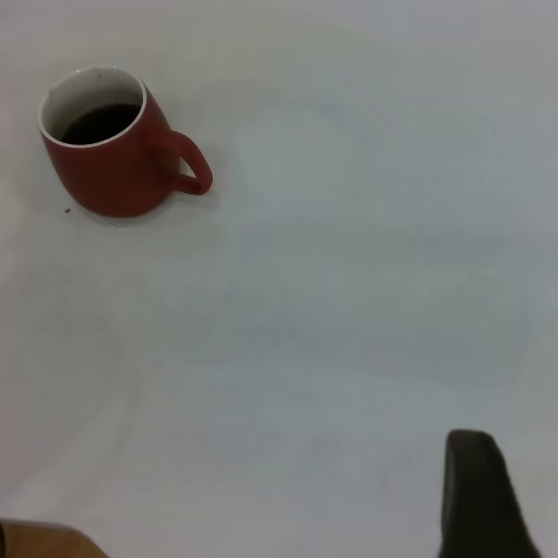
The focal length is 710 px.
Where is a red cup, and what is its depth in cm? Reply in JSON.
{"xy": [117, 163], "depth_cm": 52.2}
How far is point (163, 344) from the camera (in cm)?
52.5
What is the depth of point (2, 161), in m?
0.621
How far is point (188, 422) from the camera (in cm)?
49.4
